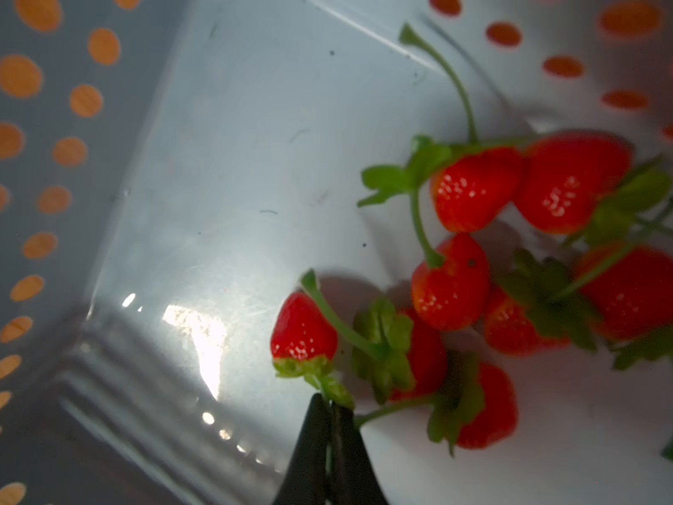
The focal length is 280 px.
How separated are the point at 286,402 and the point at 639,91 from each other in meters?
0.13

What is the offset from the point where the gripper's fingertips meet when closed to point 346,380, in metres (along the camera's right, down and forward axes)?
(0.005, -0.007, 0.005)

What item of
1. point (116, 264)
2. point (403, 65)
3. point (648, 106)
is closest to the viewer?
point (648, 106)

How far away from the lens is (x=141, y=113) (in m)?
0.10

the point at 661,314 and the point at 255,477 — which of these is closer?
the point at 661,314

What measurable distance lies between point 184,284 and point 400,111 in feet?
0.31

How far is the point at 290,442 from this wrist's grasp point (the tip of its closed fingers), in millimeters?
29

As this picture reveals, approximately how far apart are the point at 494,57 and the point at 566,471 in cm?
12.3

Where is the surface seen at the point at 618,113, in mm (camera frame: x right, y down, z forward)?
(68, -31, 68)

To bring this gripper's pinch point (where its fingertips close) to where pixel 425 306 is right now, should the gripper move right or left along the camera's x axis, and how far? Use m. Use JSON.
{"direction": "right", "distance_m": 0.026}

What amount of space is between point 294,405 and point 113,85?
0.12 metres

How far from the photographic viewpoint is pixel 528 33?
6.2 cm

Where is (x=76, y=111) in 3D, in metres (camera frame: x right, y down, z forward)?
(-0.074, -0.037, 0.078)

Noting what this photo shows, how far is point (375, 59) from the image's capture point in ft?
0.28

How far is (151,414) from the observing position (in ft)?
0.38

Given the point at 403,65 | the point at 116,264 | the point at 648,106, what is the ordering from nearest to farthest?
1. the point at 648,106
2. the point at 403,65
3. the point at 116,264

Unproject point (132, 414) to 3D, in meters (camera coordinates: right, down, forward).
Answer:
(-0.086, 0.063, 0.118)

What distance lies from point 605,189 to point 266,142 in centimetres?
9.6

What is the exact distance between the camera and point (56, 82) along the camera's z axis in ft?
0.23

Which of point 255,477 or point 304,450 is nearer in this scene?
point 304,450

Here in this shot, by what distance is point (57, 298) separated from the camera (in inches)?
3.97

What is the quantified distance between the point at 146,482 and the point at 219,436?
0.04 metres

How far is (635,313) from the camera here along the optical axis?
7.4cm

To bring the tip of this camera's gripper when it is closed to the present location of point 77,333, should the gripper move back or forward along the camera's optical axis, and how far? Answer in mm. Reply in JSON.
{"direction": "forward", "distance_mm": 18}

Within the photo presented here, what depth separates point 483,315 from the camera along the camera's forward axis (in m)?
0.08

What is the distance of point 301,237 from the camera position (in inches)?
3.85

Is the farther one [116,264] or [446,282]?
[116,264]
